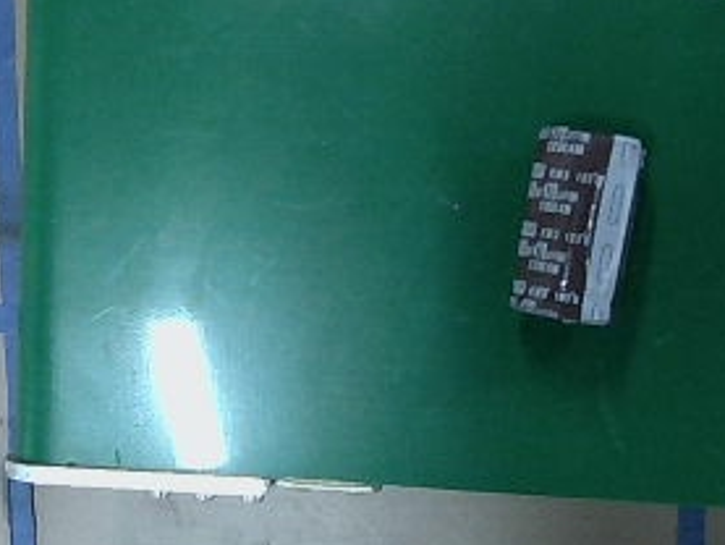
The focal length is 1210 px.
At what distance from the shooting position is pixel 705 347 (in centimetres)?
35.5

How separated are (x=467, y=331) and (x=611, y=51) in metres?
0.092

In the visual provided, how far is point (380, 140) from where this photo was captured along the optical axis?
1.178 feet

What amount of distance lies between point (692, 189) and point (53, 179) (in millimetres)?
189

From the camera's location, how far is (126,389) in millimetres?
365

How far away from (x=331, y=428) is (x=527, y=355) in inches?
2.46

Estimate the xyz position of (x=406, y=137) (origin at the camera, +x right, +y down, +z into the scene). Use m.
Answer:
(0.013, -0.040, 0.359)

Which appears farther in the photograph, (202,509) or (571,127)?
(202,509)

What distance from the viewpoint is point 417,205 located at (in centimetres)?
35.9

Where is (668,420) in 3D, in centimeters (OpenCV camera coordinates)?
(9.1, 4.4, 35.5)

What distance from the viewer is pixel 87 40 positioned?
0.362 m

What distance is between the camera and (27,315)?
1.208ft

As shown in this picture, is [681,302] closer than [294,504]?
Yes

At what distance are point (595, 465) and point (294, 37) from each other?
0.505 feet

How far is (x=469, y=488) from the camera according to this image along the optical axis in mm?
358

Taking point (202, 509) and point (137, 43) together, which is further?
point (202, 509)

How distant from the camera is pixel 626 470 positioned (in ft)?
1.167

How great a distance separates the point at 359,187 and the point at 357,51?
0.130 ft

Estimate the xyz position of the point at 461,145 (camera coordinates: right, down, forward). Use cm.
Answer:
(2.9, -3.7, 35.8)

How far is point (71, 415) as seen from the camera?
14.38 inches

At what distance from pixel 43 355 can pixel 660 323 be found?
0.606 ft
